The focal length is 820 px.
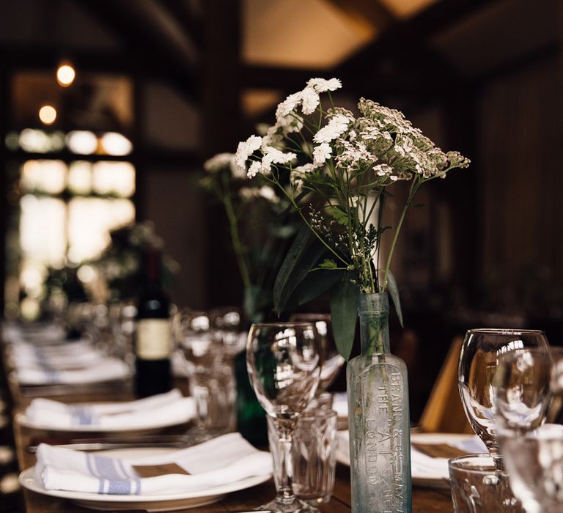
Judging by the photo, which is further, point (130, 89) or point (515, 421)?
point (130, 89)

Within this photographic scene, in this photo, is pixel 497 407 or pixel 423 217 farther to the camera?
pixel 423 217

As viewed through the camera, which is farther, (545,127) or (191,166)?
(191,166)

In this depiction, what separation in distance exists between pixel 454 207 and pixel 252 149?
852cm

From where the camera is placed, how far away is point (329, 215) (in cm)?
104

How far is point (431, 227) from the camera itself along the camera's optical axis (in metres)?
9.84

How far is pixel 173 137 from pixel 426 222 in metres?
3.64

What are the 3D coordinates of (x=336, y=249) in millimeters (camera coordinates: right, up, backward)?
(63, 8, -927)

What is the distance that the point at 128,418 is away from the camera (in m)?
1.49

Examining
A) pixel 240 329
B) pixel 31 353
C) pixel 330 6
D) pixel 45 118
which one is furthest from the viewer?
pixel 330 6

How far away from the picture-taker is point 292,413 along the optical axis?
3.14ft

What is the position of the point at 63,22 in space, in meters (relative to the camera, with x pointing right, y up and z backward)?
(-2.79, 3.00, -10.48)

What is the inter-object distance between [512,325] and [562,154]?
7.75 feet

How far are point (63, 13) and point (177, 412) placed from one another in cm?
993

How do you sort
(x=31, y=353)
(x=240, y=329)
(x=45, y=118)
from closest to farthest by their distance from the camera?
(x=240, y=329), (x=31, y=353), (x=45, y=118)

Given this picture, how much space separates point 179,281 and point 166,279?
8.38m

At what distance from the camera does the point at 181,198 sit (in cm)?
1115

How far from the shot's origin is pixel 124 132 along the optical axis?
1101 centimetres

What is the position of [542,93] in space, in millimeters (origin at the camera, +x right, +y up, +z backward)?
(2573, 1610, -8086)

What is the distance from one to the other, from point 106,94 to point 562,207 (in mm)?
6216

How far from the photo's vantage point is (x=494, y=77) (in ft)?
29.2

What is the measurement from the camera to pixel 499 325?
512cm

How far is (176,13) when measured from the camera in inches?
311
